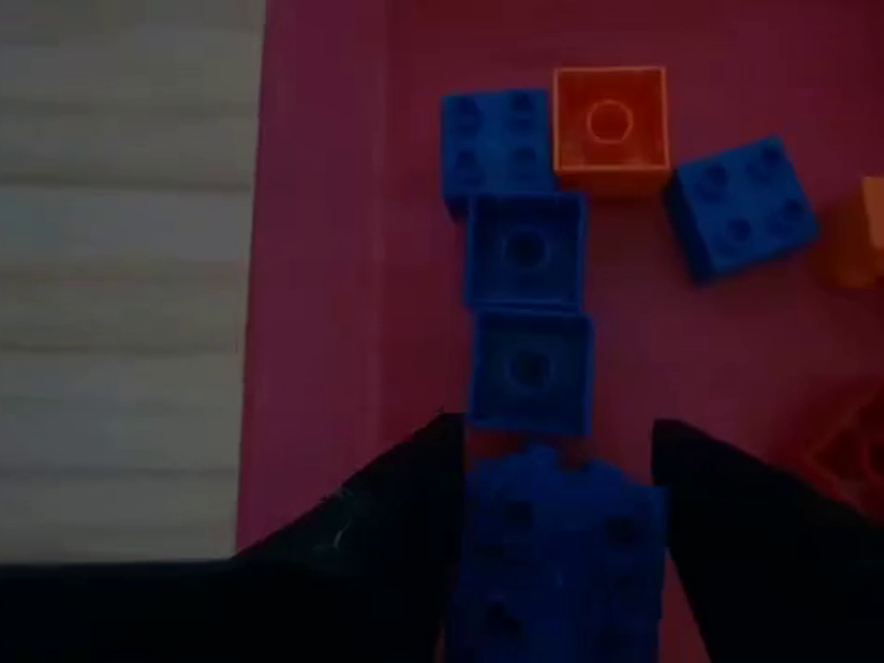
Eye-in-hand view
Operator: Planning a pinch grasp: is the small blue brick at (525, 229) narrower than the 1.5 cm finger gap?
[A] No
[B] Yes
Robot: [A]
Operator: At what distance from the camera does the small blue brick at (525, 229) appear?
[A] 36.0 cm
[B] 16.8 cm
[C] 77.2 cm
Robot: [B]
